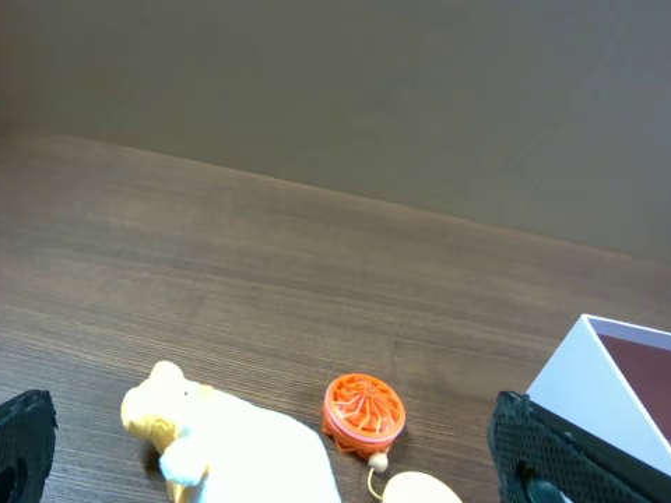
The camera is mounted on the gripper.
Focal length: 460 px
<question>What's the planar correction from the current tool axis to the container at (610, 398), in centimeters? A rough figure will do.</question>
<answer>right: 19cm, down: 11cm</answer>
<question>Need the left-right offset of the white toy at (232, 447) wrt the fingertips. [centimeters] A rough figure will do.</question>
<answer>left: 2cm</answer>
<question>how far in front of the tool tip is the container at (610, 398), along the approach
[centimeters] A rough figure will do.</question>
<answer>12cm</answer>
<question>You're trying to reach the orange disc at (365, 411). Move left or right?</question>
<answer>right</answer>
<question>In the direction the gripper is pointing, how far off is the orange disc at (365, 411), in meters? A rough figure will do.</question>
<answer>0.14m</answer>
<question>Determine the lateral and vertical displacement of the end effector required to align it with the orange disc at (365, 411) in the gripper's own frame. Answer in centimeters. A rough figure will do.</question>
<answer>right: 6cm, down: 14cm</answer>
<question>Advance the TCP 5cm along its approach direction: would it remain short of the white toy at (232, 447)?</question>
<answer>yes</answer>
